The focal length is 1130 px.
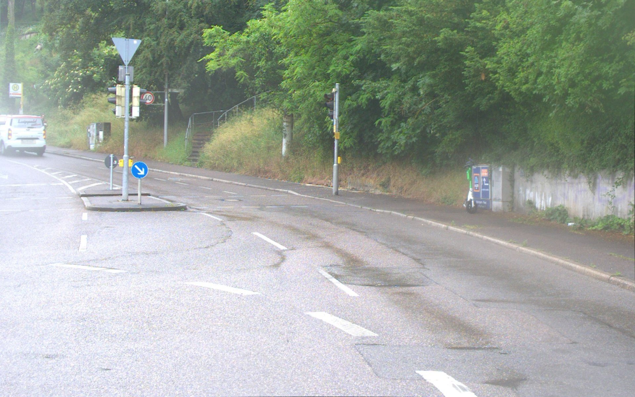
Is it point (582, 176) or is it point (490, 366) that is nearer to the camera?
point (490, 366)

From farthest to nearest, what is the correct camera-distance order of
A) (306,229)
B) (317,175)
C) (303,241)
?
(317,175)
(306,229)
(303,241)

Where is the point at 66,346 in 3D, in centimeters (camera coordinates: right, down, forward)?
(-214, 130, 971)

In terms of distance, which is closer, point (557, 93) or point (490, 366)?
point (490, 366)

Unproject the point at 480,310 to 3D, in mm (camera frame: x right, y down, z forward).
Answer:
(1764, 1230, 12124)

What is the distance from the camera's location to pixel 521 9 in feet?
75.3

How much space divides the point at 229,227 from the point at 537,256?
7154 millimetres

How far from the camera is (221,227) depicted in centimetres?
2267

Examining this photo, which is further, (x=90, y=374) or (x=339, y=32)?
(x=339, y=32)

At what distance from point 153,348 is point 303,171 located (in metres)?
31.0

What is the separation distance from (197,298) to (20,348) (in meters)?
3.29

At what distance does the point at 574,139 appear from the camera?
23.0 m

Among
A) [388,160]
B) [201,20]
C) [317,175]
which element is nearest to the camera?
[388,160]

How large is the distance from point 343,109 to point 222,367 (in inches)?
998

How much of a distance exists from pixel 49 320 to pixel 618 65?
11.9m

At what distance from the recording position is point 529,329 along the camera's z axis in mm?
10730

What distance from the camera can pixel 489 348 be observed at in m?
9.95

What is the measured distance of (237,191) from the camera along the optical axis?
35798mm

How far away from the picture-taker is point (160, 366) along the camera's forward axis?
345 inches

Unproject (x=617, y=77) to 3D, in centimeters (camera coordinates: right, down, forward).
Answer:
(517, -199, 1937)

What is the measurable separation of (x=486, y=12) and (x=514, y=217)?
184 inches

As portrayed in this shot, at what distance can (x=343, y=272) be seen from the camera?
15.6 meters

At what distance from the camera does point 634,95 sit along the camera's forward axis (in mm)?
19198
